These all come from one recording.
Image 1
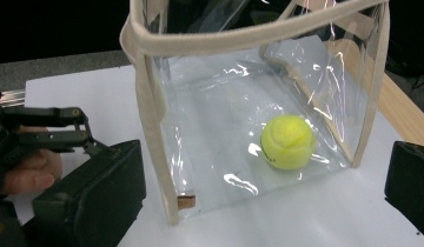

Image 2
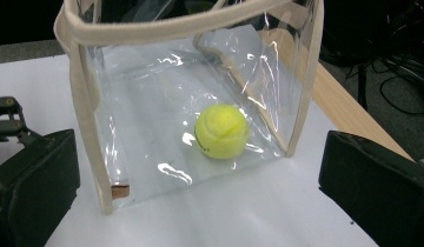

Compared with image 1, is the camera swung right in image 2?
yes
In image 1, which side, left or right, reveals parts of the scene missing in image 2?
left
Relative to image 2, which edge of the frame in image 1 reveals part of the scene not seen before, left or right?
left
